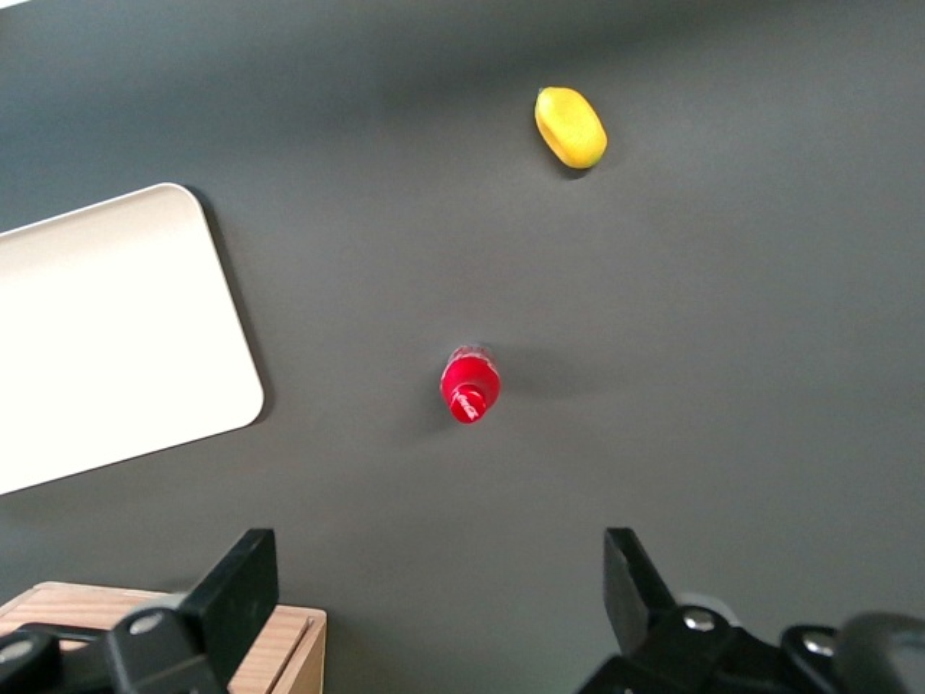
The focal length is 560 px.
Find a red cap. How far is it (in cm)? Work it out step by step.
Position in the image: (467, 404)
Edge pixels: (453, 390), (480, 416)
Size in the image = sqrt((480 - 453)**2 + (416 - 390)**2) = 37 px
Physical size ~ 3.1 cm
Distance = focal length * physical size / size in the image = 560 * 3.1 / 37 = 46.9 cm
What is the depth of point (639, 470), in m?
0.60
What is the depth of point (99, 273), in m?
0.58
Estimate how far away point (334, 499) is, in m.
0.61
